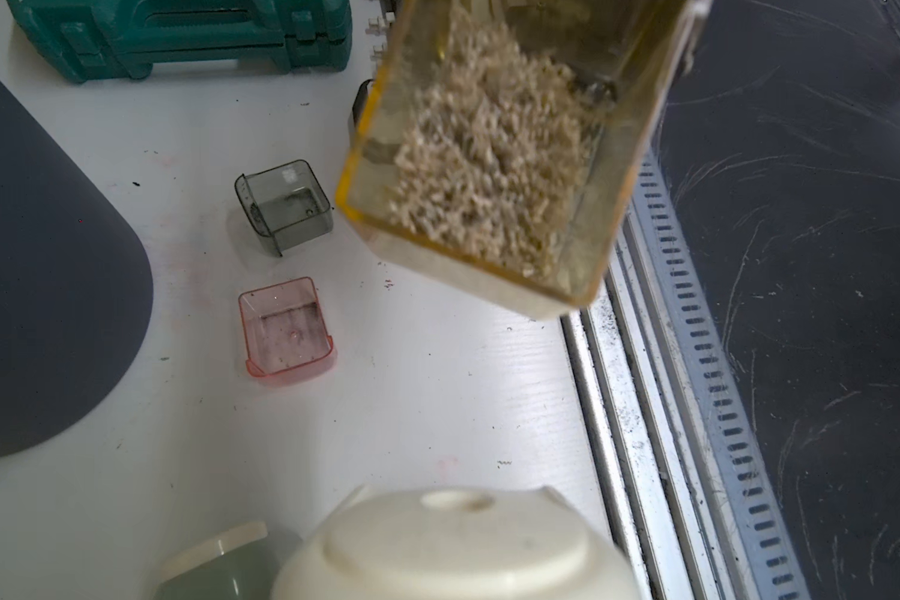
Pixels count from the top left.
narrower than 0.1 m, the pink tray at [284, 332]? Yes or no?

yes

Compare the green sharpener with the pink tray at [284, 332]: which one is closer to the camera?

the green sharpener

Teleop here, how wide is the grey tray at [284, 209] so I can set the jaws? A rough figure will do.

0.06 m

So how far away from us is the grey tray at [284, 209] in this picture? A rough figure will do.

0.32 m

